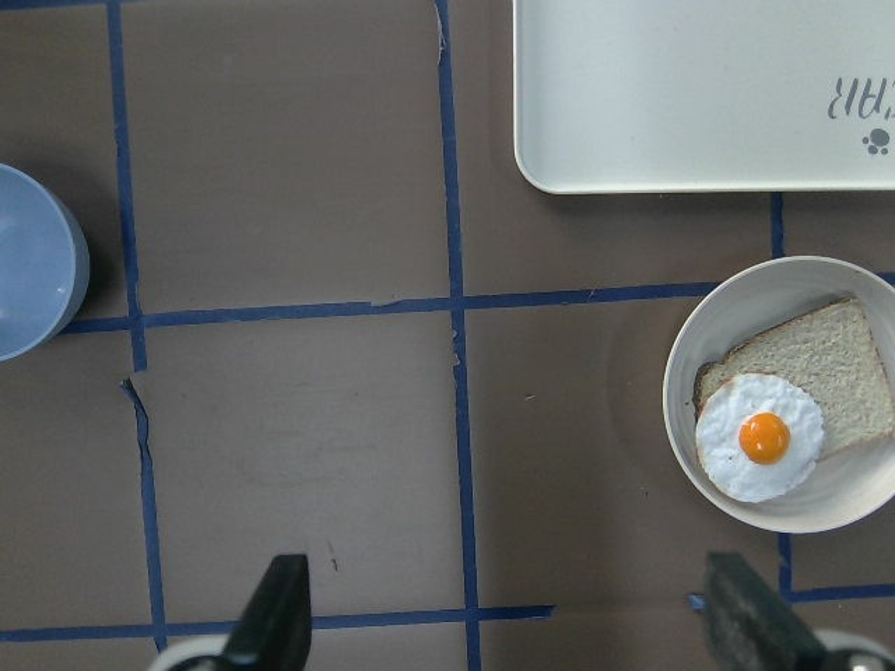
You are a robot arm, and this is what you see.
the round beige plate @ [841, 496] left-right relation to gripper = right
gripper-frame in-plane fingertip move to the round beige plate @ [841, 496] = right: 27.4 cm and down: 9.6 cm
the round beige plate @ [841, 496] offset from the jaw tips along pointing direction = 31.2 cm
